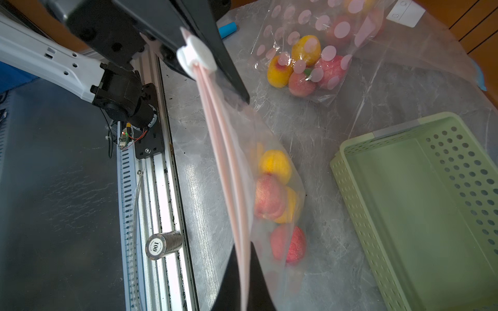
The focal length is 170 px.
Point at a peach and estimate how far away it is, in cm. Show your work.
Position in the image: (301, 85)
Opposite edges: (288, 84), (315, 85)
Apparent size = sqrt((315 - 288)^2 + (85 - 84)^2) = 27 px
Actual size: about 5.9 cm
Distance from the camera = focal length * actual size / apparent size = 170 * 5.9 / 27 = 37.1 cm
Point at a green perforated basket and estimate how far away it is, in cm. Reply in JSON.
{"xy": [415, 173], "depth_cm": 35.1}
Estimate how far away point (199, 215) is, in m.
0.380
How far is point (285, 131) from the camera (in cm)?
41.2
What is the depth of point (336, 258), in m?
0.329
